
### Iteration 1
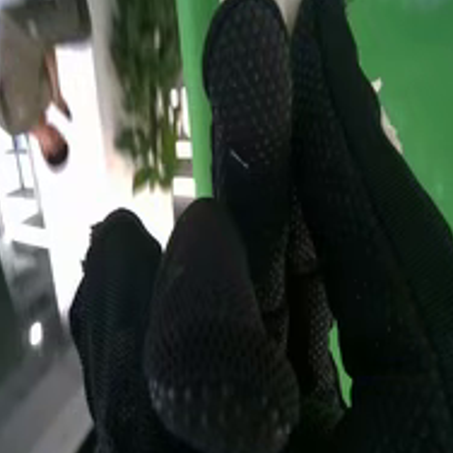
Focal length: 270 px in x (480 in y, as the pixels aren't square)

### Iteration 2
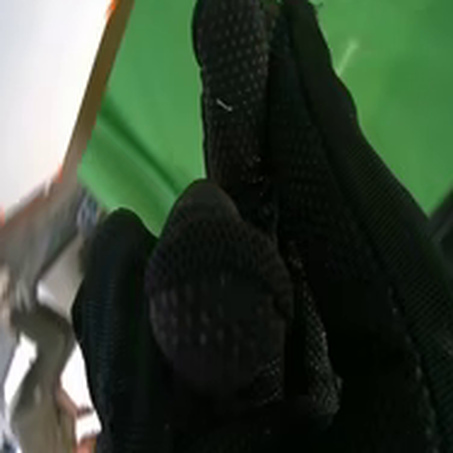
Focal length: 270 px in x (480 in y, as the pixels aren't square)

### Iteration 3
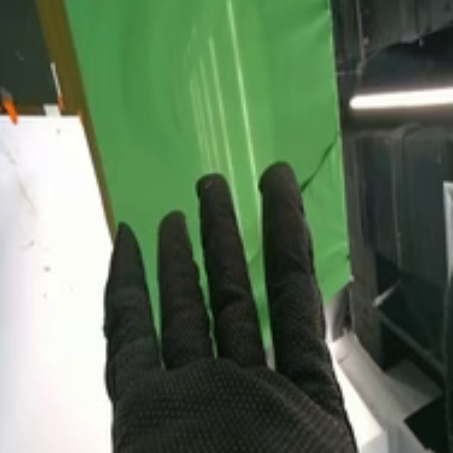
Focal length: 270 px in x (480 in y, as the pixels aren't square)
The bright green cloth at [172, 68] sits 1.26m from the camera.
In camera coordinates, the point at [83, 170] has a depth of 0.40m.
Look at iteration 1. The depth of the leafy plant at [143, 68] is 2.62m.
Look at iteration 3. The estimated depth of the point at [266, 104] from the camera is 1.39m.
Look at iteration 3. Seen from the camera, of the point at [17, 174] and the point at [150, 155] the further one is the point at [150, 155].
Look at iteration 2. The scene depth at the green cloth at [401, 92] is 1.04m.
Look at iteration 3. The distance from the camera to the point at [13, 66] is 0.27m.
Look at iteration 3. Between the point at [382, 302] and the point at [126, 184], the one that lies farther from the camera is the point at [382, 302].
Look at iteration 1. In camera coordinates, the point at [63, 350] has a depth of 3.11m.
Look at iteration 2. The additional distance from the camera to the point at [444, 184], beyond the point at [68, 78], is 0.85m.
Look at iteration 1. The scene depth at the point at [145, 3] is 2.55m.
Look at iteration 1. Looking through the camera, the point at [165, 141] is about 2.83m away.
